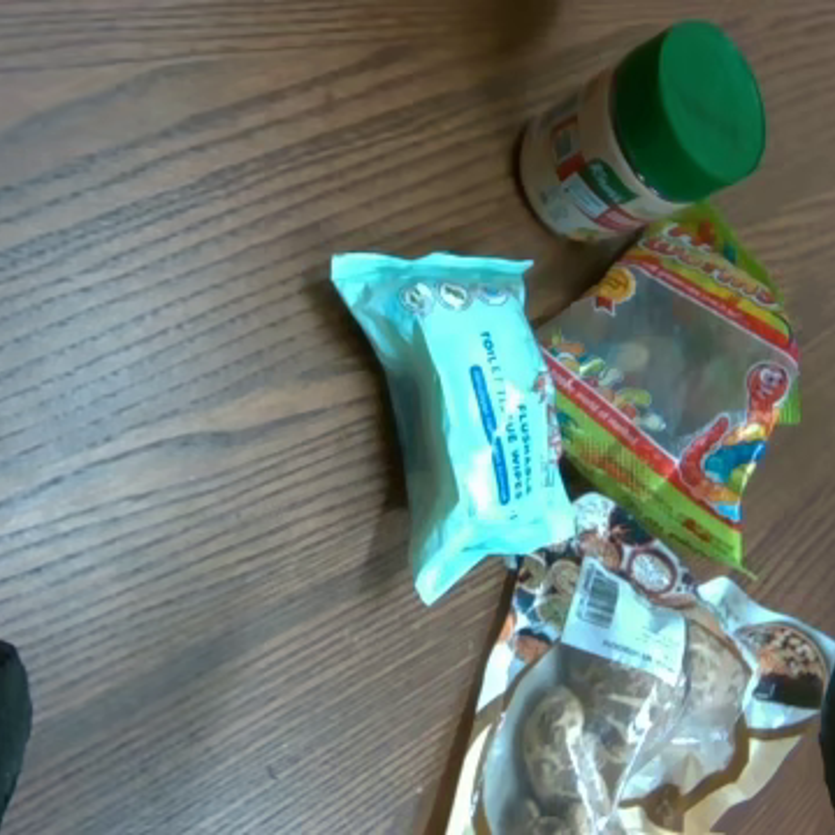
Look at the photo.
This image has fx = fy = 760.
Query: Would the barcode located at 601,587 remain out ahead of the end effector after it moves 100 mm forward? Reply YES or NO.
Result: YES.
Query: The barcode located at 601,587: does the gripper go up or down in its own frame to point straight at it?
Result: Down.
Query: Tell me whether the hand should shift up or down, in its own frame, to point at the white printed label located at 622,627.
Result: Down.
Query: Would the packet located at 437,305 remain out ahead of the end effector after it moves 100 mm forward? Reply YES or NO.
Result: YES.
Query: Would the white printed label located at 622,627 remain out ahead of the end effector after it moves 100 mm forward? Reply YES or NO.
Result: YES.
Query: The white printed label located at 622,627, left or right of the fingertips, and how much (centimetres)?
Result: Right 8.4 cm.
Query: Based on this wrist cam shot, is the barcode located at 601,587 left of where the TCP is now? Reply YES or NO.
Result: NO.
